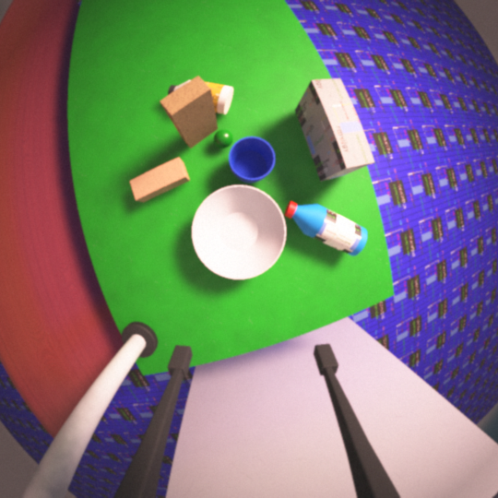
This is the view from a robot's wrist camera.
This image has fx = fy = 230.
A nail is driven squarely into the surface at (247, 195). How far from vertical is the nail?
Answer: around 51 deg
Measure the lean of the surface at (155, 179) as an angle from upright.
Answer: around 90 deg
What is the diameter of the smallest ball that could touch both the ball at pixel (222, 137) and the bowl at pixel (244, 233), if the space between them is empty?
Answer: around 9.6 cm
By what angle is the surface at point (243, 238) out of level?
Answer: around 0 deg
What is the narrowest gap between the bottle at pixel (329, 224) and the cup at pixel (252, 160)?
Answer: around 6.7 cm
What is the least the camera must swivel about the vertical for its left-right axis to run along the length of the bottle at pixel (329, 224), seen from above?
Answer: around 23 deg
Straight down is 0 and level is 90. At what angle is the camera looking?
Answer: around 7 deg
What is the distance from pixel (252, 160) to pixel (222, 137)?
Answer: around 7.8 cm
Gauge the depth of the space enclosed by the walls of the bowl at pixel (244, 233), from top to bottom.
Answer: around 5.3 cm
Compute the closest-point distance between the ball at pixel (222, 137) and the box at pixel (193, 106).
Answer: around 1.3 cm
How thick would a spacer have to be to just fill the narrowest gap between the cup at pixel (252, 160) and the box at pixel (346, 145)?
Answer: around 9.5 cm
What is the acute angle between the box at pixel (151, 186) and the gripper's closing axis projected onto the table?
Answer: around 21 deg
